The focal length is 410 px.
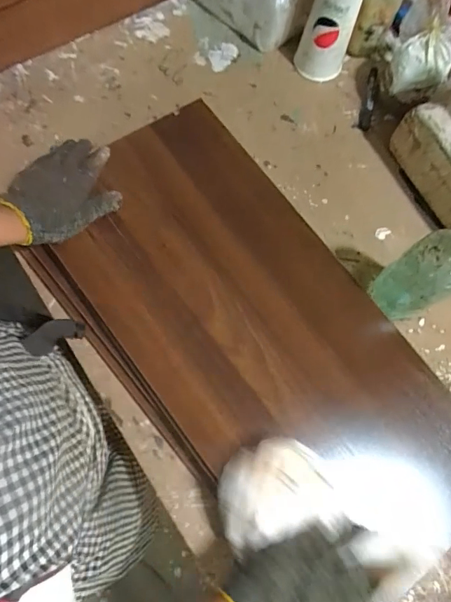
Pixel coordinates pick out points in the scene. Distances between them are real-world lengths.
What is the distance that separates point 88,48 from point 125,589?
1.37m

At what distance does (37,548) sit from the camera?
0.784 ft

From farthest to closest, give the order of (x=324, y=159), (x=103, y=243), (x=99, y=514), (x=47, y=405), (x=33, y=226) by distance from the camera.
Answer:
(x=324, y=159), (x=103, y=243), (x=33, y=226), (x=99, y=514), (x=47, y=405)

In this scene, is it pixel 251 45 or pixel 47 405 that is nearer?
pixel 47 405

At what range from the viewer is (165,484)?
1.637 ft

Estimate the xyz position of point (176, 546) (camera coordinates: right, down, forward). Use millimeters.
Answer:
(-152, 768, 1192)

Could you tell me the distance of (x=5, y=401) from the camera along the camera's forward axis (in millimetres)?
278

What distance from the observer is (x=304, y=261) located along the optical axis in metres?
0.59

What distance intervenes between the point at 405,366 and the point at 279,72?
21.09 inches

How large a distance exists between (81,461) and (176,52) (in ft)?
2.20

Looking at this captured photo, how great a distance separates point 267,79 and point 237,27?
10.7 centimetres

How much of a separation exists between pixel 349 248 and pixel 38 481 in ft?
1.78

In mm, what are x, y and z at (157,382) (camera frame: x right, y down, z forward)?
(-86, 106, 509)

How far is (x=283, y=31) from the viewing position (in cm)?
71.9

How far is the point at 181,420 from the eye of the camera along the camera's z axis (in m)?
0.50

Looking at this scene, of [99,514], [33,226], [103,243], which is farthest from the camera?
[103,243]

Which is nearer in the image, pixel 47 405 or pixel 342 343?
pixel 47 405

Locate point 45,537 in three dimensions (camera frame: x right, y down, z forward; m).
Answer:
(-0.119, 0.157, 0.252)

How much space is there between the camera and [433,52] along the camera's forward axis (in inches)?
25.65

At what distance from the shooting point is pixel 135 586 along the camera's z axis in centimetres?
114.8

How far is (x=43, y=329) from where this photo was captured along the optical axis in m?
0.47

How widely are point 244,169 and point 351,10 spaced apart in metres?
0.28

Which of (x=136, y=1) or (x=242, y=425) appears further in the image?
(x=136, y=1)
